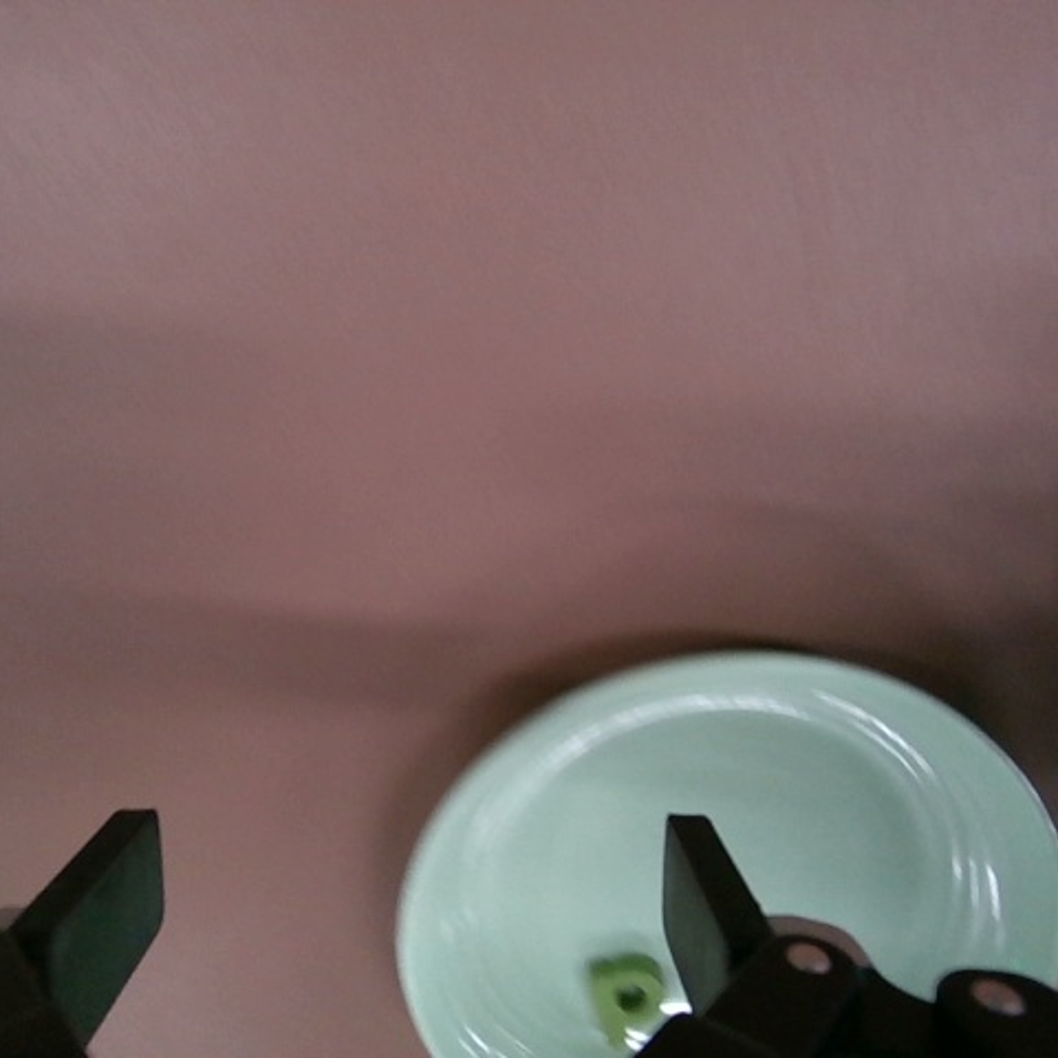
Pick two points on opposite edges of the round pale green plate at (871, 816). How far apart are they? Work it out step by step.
Physical span ≈ 18.2 cm
Edge pixels: (401, 897), (1034, 795)
Apparent span = √((1034 - 401)² + (897 - 795)²) = 641 px
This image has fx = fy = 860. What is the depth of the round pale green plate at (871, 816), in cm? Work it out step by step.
Distance = focal length · physical span / apparent span = 860 · 18.2 / 641 = 24.4 cm
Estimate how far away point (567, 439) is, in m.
0.241
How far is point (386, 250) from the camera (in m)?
0.227
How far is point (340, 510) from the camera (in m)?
0.249
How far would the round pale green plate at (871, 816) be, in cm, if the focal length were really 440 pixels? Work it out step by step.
Distance = focal length · physical span / apparent span = 440 · 18.2 / 641 = 12.5 cm
